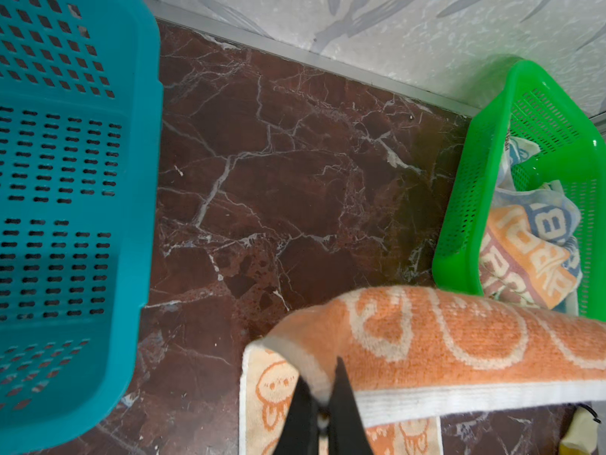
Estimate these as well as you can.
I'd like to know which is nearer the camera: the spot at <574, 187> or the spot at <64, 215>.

spot at <64, 215>

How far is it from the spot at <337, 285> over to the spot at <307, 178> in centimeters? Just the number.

13.0

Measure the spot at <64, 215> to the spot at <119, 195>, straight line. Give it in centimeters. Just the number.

4.3

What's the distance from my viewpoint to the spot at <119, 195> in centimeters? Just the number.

25.8

